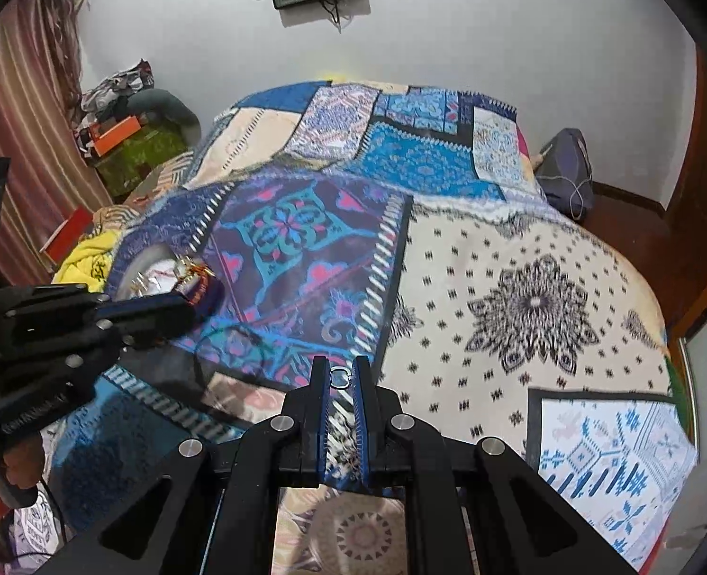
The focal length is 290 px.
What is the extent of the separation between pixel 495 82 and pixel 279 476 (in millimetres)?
1542

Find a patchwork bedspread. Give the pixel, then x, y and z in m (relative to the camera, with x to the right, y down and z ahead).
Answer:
(511, 284), at (0.117, -0.003, 0.195)

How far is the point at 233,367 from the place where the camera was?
194mm

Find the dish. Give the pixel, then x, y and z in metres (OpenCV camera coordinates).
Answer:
[148,268], at (-0.204, -0.021, 0.240)

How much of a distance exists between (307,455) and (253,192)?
11.64 inches

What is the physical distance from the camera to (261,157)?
548 millimetres

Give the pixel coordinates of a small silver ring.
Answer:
(340, 378)

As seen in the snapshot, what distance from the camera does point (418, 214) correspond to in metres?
0.26

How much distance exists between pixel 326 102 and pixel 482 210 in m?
0.53

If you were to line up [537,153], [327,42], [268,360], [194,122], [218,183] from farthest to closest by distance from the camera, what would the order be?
1. [194,122]
2. [537,153]
3. [327,42]
4. [218,183]
5. [268,360]

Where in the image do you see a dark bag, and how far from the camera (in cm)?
(567, 170), 97.2 cm

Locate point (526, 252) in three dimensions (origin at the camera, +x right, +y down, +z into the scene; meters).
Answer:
(0.144, -0.030, 0.212)

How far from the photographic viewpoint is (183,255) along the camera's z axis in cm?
23.5

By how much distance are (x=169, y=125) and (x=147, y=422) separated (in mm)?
1844

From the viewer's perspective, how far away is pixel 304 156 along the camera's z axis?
0.51 meters

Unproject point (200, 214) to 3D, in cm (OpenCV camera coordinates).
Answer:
(-17.7, -8.7, 30.1)

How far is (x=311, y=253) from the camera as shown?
243 mm

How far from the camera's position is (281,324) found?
0.714 feet

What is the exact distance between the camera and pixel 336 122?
1.918ft

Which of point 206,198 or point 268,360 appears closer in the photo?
point 268,360

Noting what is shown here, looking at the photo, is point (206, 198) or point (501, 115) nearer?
point (206, 198)
